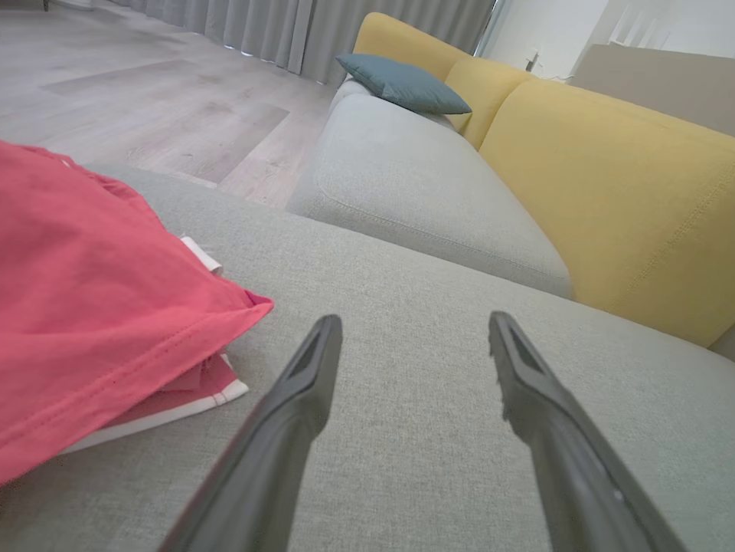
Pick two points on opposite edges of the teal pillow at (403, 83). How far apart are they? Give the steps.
True span: about 66.0 cm
Opposite edges: (337, 57), (470, 111)
Span in the image = sqrt((470 - 337)^2 + (111 - 57)^2) = 144 px
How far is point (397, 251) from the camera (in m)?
0.465
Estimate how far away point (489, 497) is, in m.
0.224
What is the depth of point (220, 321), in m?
0.189
